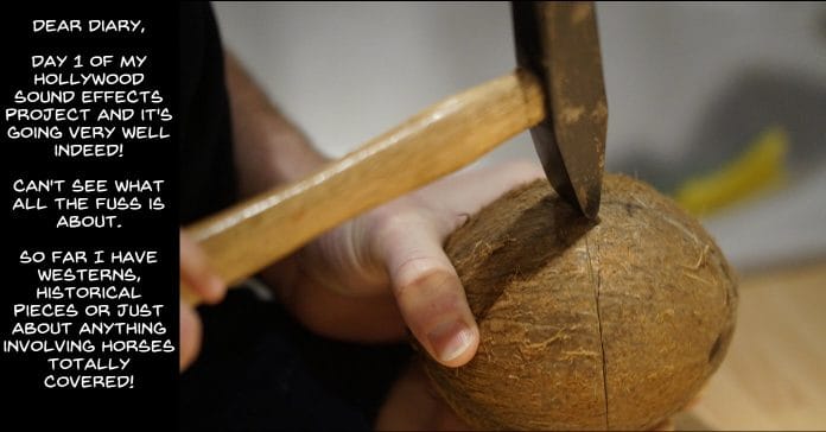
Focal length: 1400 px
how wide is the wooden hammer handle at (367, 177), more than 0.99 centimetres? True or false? true
